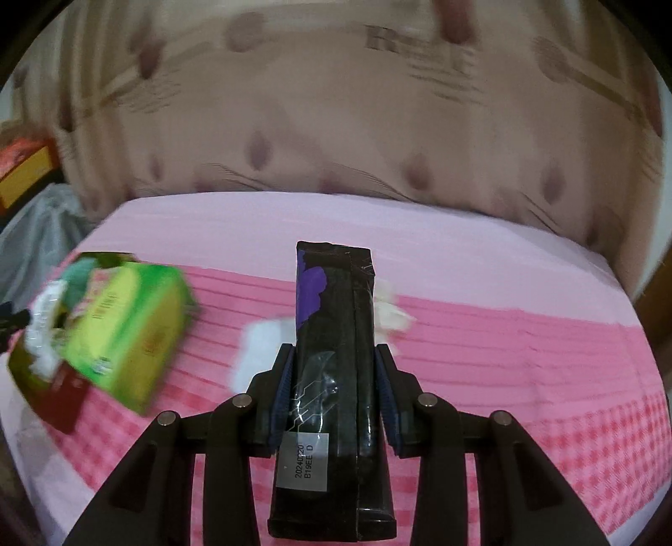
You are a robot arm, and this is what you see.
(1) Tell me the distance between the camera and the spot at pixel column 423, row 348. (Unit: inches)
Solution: 9
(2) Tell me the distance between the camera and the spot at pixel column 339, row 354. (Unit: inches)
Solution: 4
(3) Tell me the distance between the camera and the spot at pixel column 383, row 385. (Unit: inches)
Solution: 4
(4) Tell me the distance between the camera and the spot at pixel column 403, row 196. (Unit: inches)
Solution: 16
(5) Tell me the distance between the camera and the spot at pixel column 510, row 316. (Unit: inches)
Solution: 10
